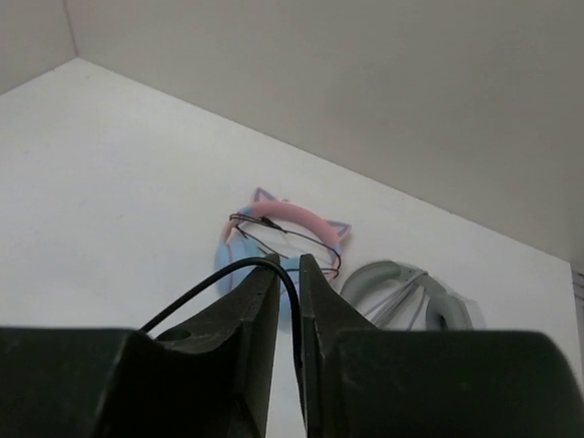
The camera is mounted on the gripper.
distance from camera to pixel <126, 281>? Answer in cm. Just the number. 54.0
What's the distance to pixel <7, 47> from the camera position? Answer in cm. Just the number. 71.3
Is pixel <29, 311> more distant from the camera than 100 cm? Return a boolean. false
